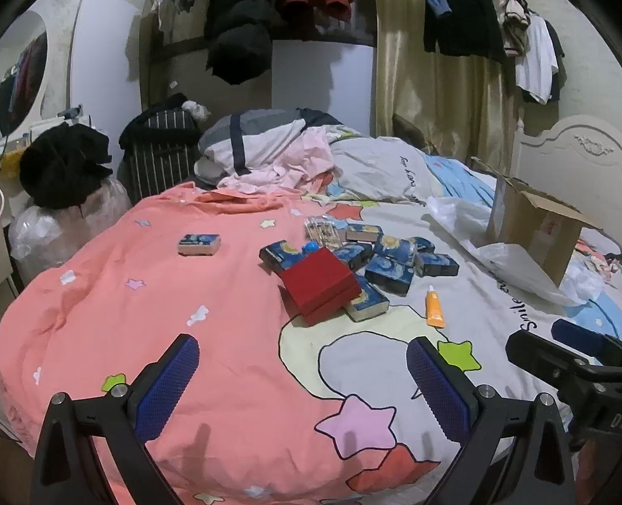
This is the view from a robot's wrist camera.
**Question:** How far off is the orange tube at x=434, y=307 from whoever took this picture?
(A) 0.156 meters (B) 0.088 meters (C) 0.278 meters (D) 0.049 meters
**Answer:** (C)

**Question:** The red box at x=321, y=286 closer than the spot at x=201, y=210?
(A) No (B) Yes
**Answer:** (B)

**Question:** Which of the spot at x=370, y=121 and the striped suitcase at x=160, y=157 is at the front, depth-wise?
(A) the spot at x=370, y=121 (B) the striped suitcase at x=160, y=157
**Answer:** (B)

